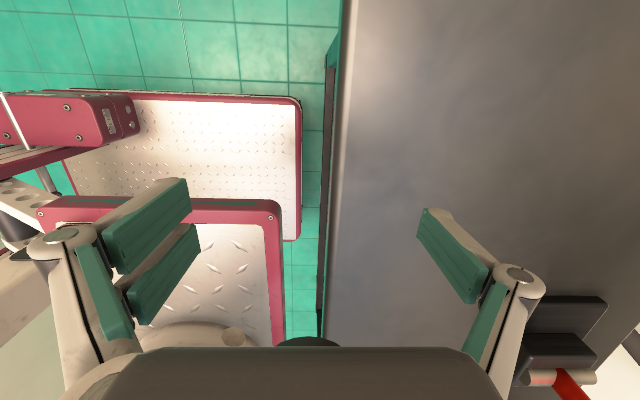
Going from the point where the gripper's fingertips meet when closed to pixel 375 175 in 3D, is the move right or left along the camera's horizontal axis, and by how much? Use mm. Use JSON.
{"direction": "right", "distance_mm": 53}

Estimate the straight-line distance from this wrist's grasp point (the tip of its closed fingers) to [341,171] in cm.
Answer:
8.3

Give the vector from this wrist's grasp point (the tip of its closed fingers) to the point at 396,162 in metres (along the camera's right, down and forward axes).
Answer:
(0.069, -0.041, 0.069)

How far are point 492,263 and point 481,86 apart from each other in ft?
0.480

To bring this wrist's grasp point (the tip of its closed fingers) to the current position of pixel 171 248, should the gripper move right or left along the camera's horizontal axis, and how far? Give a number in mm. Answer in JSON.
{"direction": "left", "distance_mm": 62}

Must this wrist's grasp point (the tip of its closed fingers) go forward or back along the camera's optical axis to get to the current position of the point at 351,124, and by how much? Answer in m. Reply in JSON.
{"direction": "forward", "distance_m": 0.055}

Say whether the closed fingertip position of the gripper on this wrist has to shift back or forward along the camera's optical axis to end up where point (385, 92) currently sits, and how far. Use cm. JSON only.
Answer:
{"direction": "forward", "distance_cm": 4.6}

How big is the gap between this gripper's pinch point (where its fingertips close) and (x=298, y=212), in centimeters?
79.2

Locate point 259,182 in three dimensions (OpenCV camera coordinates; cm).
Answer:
(-21.2, -6.1, 85.9)

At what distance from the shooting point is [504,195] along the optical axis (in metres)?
0.218

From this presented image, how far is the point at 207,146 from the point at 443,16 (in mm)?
783

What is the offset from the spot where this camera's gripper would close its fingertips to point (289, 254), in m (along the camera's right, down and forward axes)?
(-0.156, 0.280, 1.171)

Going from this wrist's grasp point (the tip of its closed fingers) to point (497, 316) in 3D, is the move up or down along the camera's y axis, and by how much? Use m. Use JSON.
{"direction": "down", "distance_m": 0.023}

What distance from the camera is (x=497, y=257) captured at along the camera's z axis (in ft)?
0.819

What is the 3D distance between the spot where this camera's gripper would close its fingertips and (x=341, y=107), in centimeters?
9.8

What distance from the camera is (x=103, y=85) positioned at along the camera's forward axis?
92.4 centimetres

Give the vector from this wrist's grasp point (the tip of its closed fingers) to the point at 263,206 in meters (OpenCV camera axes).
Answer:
(-0.045, -0.005, 0.090)

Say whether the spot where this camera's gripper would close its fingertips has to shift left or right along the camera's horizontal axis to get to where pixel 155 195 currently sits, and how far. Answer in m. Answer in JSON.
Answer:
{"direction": "left", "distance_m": 0.062}

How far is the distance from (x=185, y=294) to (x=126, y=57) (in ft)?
3.424

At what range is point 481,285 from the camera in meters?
0.091
